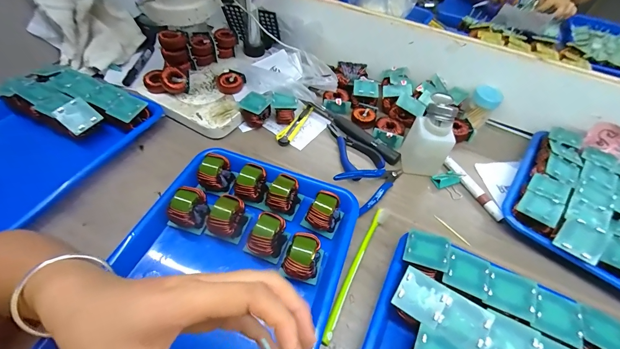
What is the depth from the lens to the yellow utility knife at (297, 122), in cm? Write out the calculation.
Opposite edges: (313, 108), (278, 143)
True size across the line of sight ~ 8.9 cm
Size in the image = sqrt((313 - 278)**2 + (143 - 108)**2) = 49 px
Focal length ~ 280 px
Distance = focal length * true size / size in the image = 280 * 8.9 / 49 = 50.9 cm
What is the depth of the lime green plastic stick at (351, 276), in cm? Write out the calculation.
Opposite edges: (381, 208), (322, 344)
True size across the line of sight ~ 18.4 cm
Size in the image = sqrt((381 - 322)**2 + (344 - 208)**2) = 148 px
Distance = focal length * true size / size in the image = 280 * 18.4 / 148 = 34.8 cm
